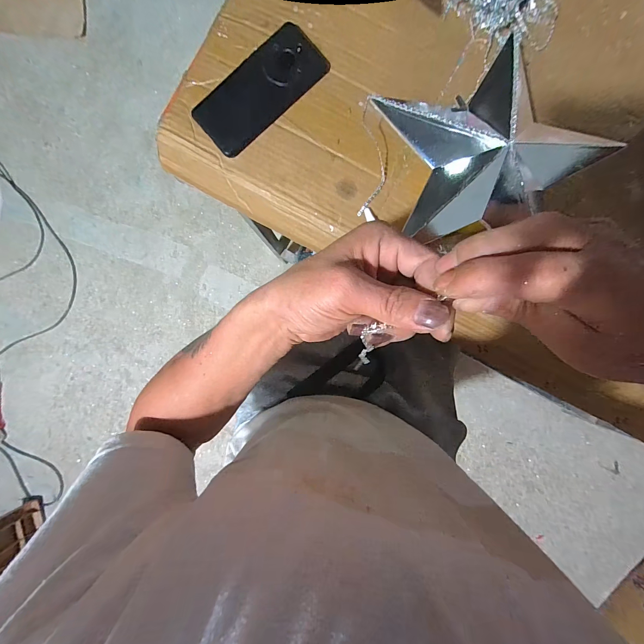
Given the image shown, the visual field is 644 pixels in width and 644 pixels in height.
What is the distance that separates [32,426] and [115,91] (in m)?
1.374

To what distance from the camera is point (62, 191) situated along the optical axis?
3.982 feet

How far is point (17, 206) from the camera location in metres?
1.228

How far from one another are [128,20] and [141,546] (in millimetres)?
1718

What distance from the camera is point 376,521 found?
0.680ft

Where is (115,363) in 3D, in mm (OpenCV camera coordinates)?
(-809, 163, 1189)

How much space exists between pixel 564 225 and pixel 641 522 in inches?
62.16

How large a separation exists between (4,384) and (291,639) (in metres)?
1.691

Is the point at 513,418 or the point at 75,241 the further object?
the point at 75,241

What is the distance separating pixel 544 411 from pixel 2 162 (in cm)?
230.8

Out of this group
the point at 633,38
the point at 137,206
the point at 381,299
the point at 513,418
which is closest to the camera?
the point at 381,299

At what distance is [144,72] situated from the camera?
117.7 cm

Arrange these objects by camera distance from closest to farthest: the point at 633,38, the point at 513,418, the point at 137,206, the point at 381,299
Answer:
the point at 381,299 < the point at 633,38 < the point at 513,418 < the point at 137,206

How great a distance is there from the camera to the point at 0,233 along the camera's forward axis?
1.234m

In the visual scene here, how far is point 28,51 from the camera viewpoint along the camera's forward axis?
123.7 cm

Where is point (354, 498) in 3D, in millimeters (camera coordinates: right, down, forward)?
(24, 131, 226)

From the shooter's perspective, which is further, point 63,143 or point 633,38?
point 63,143

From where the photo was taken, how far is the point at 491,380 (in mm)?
1093

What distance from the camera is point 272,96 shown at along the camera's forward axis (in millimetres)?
379

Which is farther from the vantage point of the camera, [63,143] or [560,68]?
[63,143]

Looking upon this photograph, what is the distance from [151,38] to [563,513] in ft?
7.617

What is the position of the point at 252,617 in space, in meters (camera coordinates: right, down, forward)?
(-0.034, 0.143, 0.147)

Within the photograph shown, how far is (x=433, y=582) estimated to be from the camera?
17.6cm
